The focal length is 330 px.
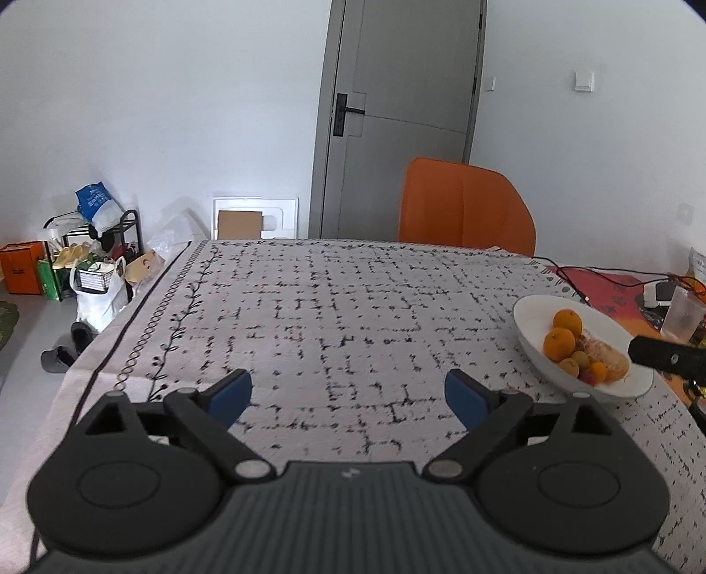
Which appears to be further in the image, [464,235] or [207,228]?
[207,228]

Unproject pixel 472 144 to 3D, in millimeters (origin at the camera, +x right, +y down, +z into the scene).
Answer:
(701, -869, 1662)

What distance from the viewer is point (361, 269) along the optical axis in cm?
48.2

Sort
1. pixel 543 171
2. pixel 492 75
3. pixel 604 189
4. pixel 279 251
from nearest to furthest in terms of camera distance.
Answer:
1. pixel 279 251
2. pixel 604 189
3. pixel 543 171
4. pixel 492 75

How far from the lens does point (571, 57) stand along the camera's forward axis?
0.816 m

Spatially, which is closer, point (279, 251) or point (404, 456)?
point (404, 456)

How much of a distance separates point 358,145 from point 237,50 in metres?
0.839

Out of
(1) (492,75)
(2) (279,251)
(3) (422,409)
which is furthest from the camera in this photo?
(1) (492,75)

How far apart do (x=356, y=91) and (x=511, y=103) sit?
78.9cm

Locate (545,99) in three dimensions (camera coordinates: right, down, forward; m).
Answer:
(0.832, -0.836, 1.033)

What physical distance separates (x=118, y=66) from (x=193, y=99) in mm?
548

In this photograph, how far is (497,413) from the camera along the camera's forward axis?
0.264 ft

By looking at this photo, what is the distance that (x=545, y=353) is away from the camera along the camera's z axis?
1.057 feet

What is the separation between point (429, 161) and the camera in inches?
32.84

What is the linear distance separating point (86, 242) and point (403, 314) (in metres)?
1.891

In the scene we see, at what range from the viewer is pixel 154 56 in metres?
1.146

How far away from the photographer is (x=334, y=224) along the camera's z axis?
1787 millimetres

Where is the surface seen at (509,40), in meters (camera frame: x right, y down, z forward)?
(0.815, -1.304, 1.156)

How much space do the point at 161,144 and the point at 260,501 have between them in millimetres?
1876

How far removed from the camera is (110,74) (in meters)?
1.112

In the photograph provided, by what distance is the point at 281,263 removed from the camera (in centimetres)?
47.8

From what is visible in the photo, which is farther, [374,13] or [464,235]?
[374,13]

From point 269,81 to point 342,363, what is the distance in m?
1.612
